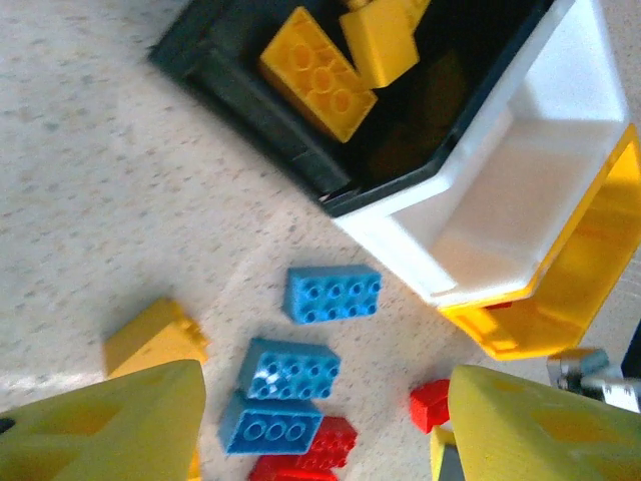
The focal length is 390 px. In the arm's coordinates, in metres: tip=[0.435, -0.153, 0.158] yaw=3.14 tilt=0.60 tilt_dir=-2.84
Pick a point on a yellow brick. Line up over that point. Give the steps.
Yellow brick: pixel (303, 65)
Where the gripper would land: (181, 235)
Error right in the picture ≈ 0.062 m
Error up in the picture ≈ 0.086 m
Picture right, in the arm's axes = (cos(yaw), sin(yaw)) = (cos(3.14), sin(3.14)) = (-1.000, 0.002)
Picture up, in the arm's axes = (-sin(yaw), cos(yaw)) = (-0.002, -1.000)
Move = error right × picture right + error up × picture up = 0.062 × (-1.000, 0.002) + 0.086 × (-0.002, -1.000) = (-0.062, -0.086) m
New position = tip + move = (0.435, -0.153) + (-0.062, -0.086) = (0.373, -0.239) m
Length of the move = √((-0.062)² + (-0.086)²) = 0.106 m
Lined up to begin with (within 0.02 m)? 0.106 ≥ 0.02, so no
